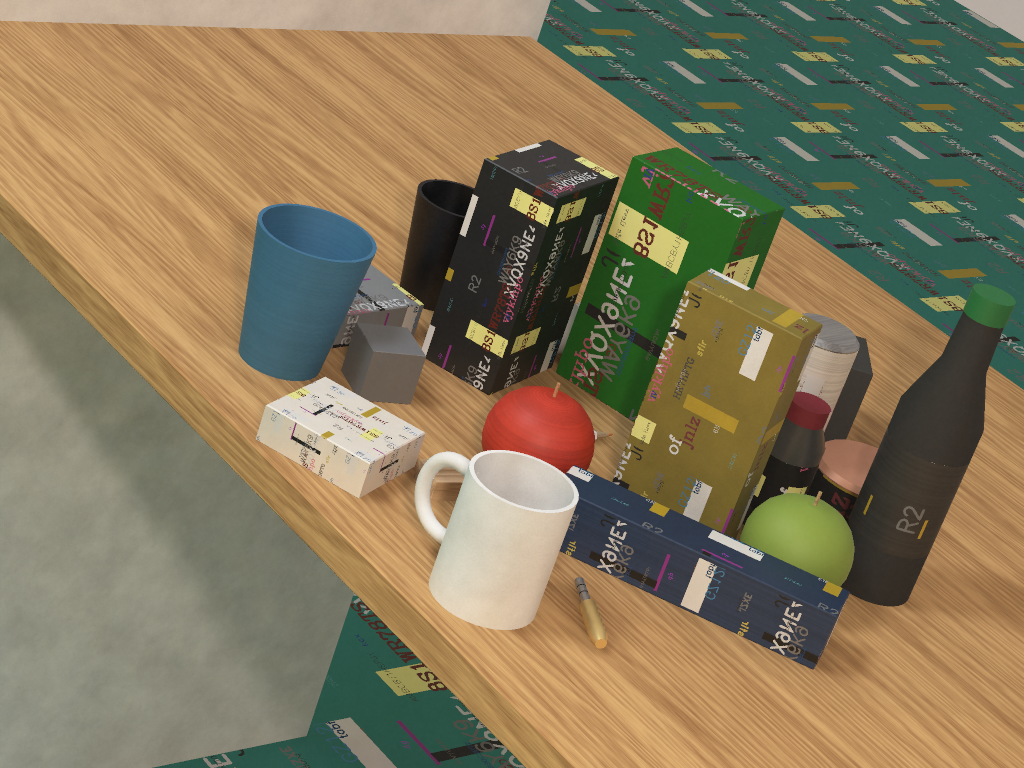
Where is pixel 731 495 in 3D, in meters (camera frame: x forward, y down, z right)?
(1.676, 0.075, 0.148)

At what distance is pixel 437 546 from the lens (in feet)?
5.239

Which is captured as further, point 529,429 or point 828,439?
point 828,439

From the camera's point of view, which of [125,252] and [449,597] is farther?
[125,252]

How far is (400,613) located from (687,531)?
0.686ft

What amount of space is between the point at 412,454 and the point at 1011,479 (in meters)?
0.551

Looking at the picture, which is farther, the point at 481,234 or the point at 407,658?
the point at 407,658

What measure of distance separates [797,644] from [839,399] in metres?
0.329

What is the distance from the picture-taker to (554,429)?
5.432 feet

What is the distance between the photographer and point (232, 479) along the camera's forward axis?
265.3 centimetres

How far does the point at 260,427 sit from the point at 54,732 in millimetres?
1157

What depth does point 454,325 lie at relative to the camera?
1.811 meters

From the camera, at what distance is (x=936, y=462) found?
1661 millimetres

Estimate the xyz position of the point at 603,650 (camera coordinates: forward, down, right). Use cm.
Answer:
(154.7, 16.6, 5.7)

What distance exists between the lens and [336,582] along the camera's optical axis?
2853mm

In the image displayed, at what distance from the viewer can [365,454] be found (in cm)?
161.5

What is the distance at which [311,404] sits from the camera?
1.653m

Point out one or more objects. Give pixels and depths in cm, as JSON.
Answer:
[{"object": "box", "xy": [716, 401], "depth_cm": 166.2}]
